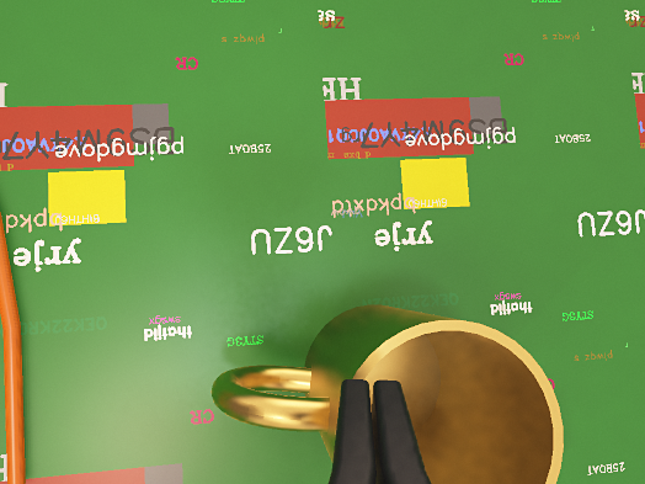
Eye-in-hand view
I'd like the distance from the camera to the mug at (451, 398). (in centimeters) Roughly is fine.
23 cm
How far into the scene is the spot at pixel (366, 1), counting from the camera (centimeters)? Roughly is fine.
26 cm
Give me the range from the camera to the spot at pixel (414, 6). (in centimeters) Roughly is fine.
26 cm
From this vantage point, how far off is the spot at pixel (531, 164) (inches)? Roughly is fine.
10 in
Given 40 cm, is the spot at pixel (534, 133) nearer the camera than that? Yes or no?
yes
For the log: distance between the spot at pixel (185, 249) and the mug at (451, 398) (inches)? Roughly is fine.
5 in
